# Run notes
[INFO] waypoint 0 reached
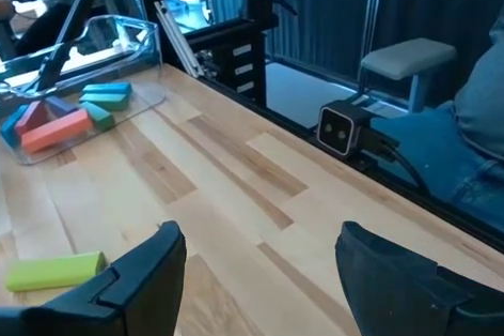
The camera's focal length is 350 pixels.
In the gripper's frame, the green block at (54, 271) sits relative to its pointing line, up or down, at 0.11 metres down.
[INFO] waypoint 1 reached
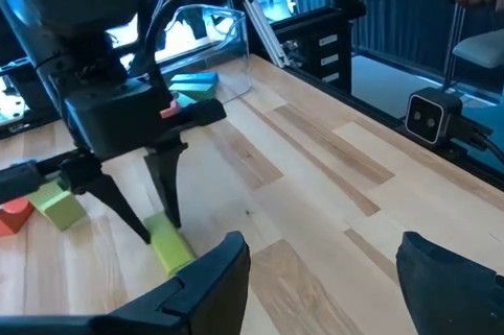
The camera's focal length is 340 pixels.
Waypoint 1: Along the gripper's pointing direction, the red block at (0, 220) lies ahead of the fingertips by 0.20 metres.
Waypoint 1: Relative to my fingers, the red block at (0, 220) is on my left.
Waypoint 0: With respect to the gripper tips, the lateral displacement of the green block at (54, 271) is 0.15 metres to the left.
